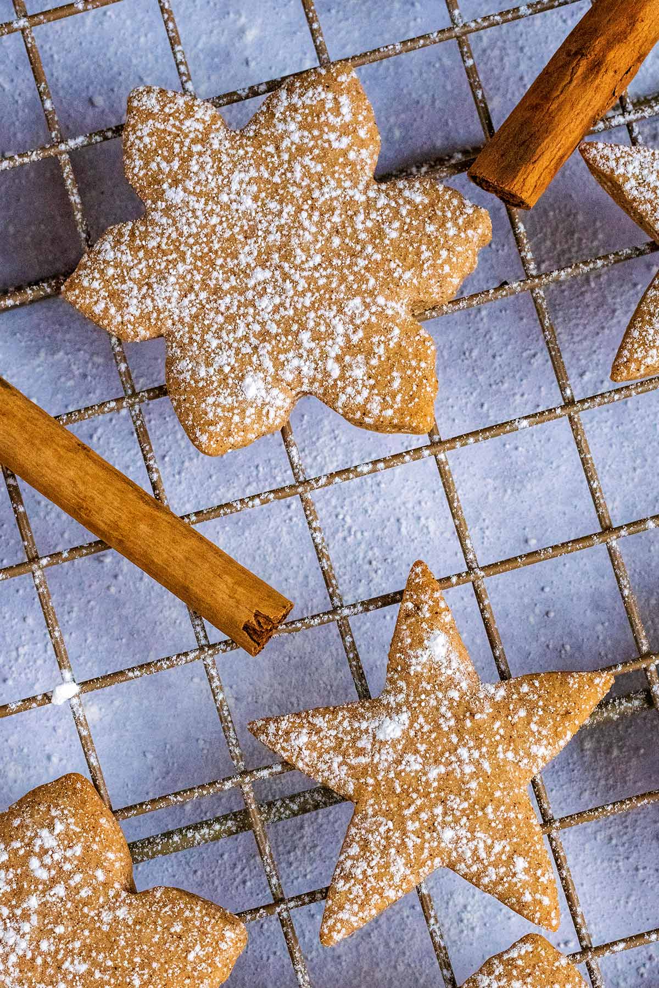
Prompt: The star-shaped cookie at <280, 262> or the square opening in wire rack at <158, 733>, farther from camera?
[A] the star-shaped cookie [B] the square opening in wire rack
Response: B

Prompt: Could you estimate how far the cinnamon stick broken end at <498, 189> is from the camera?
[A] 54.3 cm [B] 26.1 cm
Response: B

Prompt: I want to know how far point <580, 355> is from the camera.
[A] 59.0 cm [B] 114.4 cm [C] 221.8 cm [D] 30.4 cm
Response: D

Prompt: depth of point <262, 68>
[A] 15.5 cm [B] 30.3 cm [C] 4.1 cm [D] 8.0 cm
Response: B

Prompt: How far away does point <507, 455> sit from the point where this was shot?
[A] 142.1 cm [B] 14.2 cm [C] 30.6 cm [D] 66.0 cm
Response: C

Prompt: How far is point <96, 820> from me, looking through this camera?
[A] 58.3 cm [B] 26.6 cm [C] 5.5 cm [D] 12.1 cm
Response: B

